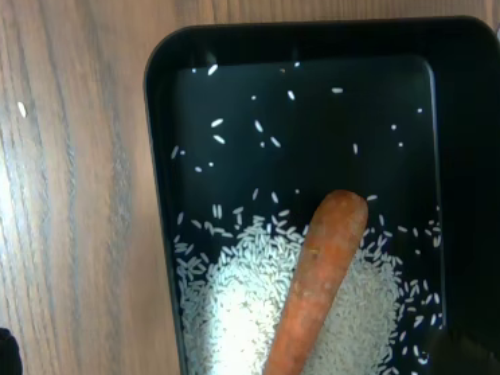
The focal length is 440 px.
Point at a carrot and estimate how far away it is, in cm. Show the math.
Location: (339, 222)
Edge pixels: (288, 297), (327, 311)
Size in pixels = sqrt((327 - 288)^2 + (311 - 297)^2) = 41 px
Physical size ≈ 2.1 cm
Depth = focal length * physical size / size in pixels = 440 * 2.1 / 41 = 22.5 cm
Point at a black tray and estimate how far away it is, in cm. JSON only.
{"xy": [415, 69], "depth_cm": 25.6}
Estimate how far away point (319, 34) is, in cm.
21.1
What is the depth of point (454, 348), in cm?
8.3
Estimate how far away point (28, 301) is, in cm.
21.9
